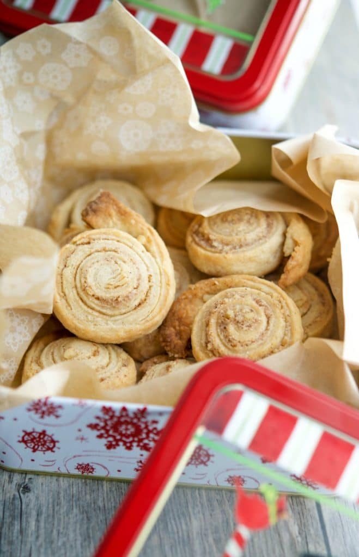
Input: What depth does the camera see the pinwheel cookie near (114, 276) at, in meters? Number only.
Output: 0.382
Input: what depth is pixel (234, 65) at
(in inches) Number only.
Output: 18.8
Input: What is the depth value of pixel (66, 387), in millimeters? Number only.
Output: 345
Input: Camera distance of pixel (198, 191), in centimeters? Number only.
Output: 44.1
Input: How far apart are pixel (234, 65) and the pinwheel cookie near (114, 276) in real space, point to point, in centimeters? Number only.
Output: 15.6
